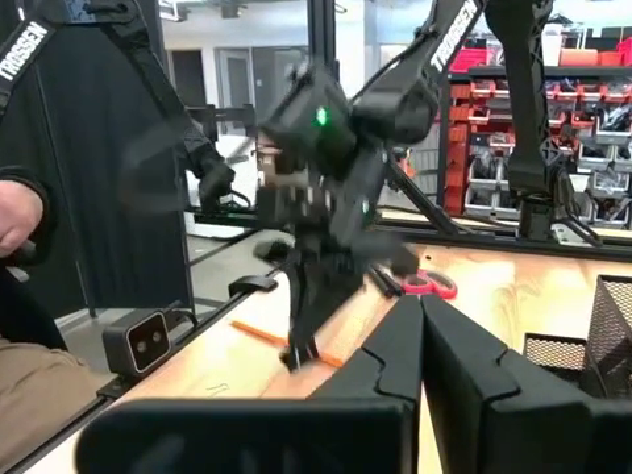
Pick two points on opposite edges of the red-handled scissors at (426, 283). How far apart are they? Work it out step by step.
Real span ≈ 6.6 cm
Edges: (403, 281), (456, 286)
Apparent span = √((456 − 403)² + (286 − 281)²) = 53 px
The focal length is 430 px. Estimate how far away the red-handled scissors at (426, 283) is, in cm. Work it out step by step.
Distance = focal length × real span / apparent span = 430 × 6.6 / 53 = 53.5 cm
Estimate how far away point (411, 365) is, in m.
0.068
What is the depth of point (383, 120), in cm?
39.8
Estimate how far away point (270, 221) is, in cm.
35.7
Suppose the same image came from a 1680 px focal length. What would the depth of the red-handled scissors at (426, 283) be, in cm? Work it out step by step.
Distance = focal length × real span / apparent span = 1680 × 6.6 / 53 = 209.2 cm
